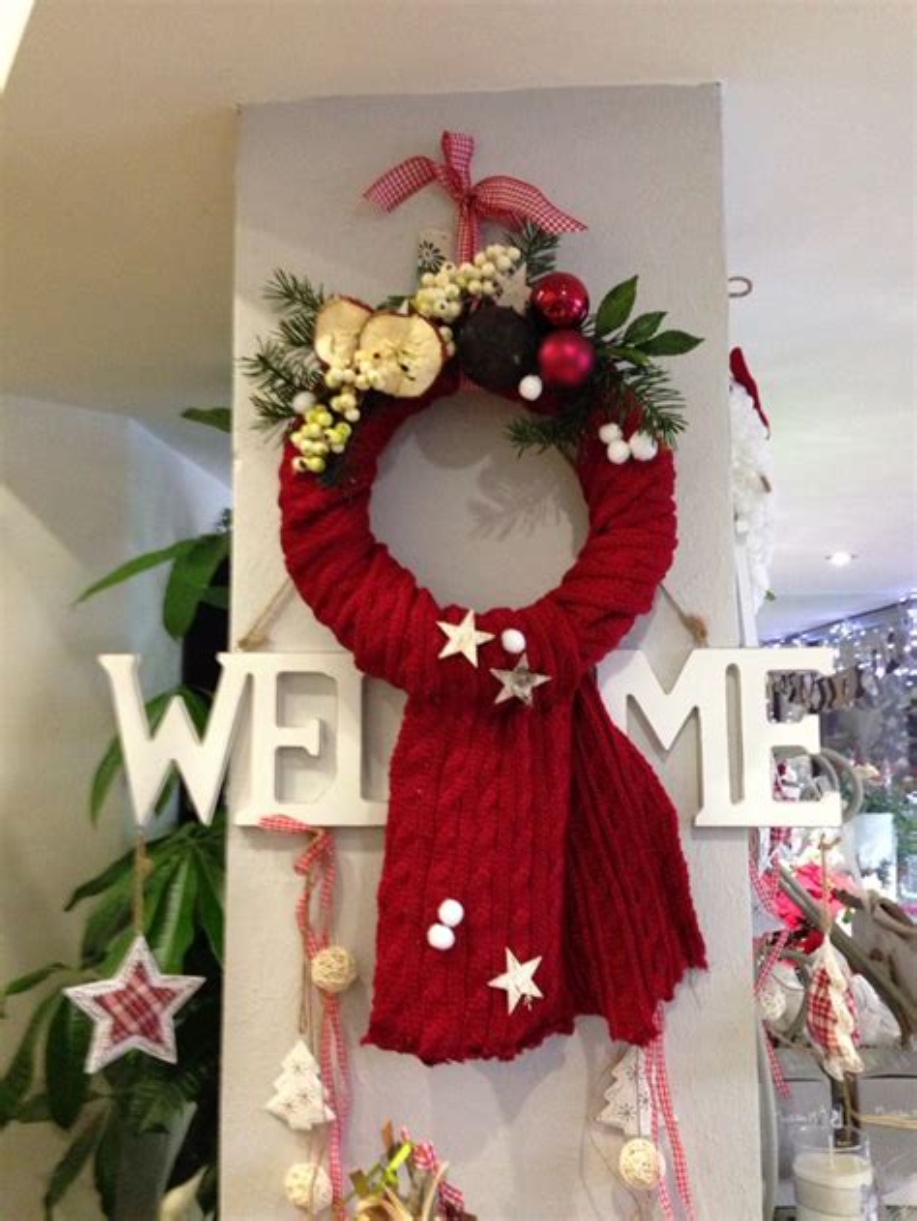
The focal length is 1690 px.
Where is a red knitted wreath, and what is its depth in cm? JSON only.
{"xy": [507, 774], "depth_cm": 121.5}
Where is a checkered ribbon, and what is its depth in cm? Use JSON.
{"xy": [329, 1005], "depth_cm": 126.8}
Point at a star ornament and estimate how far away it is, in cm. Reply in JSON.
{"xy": [134, 1009], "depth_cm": 128.4}
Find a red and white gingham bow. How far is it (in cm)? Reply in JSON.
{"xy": [469, 194], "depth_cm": 131.2}
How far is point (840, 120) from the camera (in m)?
1.385
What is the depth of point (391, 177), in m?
1.314
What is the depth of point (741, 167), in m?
1.462
